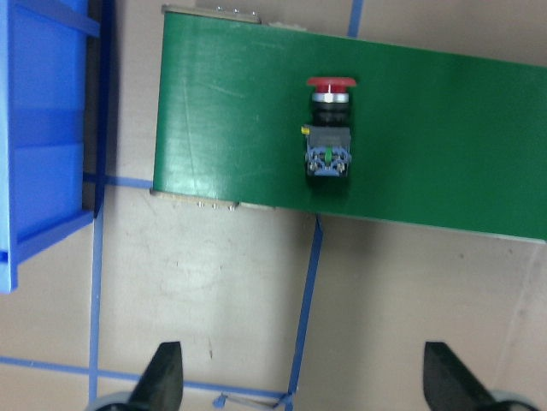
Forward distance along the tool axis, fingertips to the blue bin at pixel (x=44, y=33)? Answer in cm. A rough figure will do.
Estimated 17 centimeters.

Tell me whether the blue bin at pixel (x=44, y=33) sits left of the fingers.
Yes.

